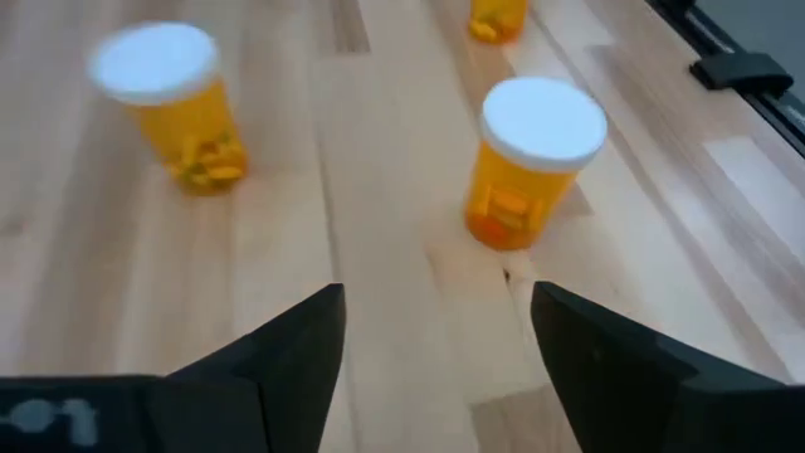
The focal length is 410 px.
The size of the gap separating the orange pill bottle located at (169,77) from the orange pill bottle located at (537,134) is 10.6cm.
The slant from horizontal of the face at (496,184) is 85°.
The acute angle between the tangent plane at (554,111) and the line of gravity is 89°.
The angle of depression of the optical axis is 57°.
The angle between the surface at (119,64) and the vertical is 87°.
